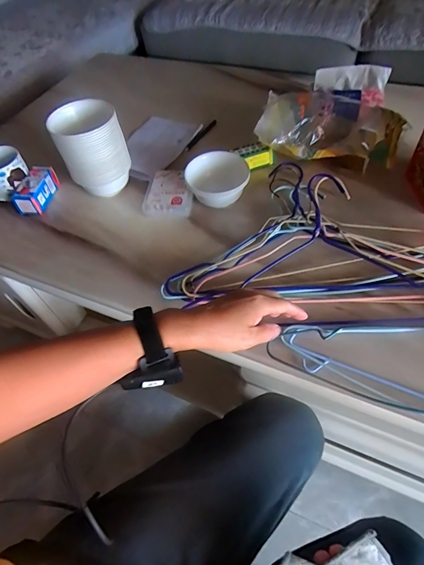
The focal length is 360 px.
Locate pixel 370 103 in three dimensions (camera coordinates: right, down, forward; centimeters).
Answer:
(30.1, -34.0, 68.0)

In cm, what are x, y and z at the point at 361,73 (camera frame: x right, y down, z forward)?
(28.4, -39.6, 67.9)

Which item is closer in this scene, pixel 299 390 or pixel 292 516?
pixel 299 390

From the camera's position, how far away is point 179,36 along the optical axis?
4.404 ft

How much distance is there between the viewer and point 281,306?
1.362 feet

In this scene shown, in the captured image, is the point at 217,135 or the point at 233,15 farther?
the point at 233,15

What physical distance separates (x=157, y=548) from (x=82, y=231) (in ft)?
1.721

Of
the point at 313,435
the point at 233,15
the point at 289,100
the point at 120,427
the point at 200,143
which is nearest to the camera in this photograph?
the point at 313,435

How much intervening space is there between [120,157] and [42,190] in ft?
0.577

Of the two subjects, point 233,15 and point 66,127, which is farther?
point 233,15

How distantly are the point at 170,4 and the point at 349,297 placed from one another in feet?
4.808

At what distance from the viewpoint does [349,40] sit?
125.4 centimetres

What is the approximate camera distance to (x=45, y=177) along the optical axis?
68.3cm

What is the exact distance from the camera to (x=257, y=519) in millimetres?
419

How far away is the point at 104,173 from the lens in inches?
25.14

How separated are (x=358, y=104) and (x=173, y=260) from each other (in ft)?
1.524

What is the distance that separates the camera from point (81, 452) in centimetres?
87.8

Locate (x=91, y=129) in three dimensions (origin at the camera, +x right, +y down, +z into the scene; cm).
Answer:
(-19.0, -24.2, 56.6)

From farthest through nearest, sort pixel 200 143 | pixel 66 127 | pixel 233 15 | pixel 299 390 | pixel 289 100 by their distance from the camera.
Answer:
pixel 233 15, pixel 200 143, pixel 289 100, pixel 66 127, pixel 299 390

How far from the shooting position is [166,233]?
0.639m

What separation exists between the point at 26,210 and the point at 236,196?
0.394m

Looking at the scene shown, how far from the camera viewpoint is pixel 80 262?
63.6 centimetres

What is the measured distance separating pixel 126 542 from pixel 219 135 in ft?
2.510
